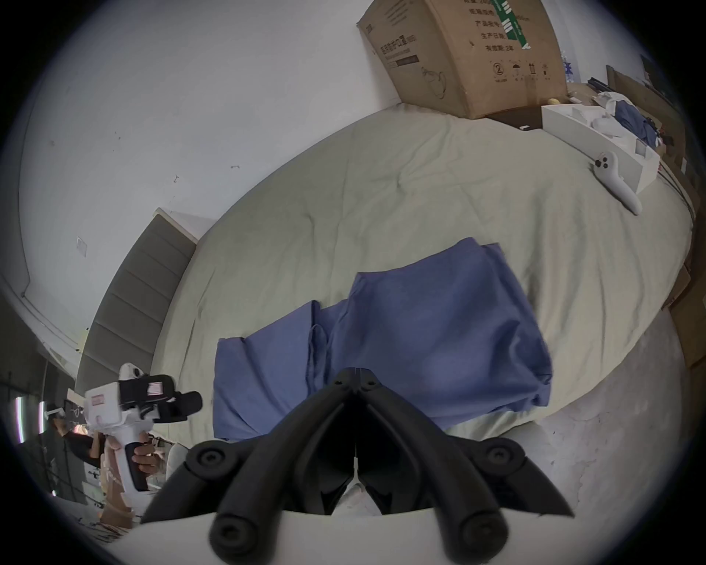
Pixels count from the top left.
depth from camera for pixel [245, 363]
No need to be exact. Answer: 282 mm
How far does the camera sit from pixel [440, 171]? No need to be exact. Answer: 326 mm
From the camera's point of view, which is nearer: pixel [384, 104] or pixel [418, 374]? Answer: Pixel [418, 374]
What is the true 3D distance from pixel [440, 171] to pixel [418, 374]? No need to be exact. Answer: 339 mm
Give me the depth of pixel [200, 181]. No need to be exact. Answer: 901 mm
How far off is pixel [491, 247] from whoever took this picture? No need to be exact. Answer: 205 mm
Judging from the image, how far is pixel [230, 331] from pixel [245, 363]? No need to be exact. Answer: 121 mm
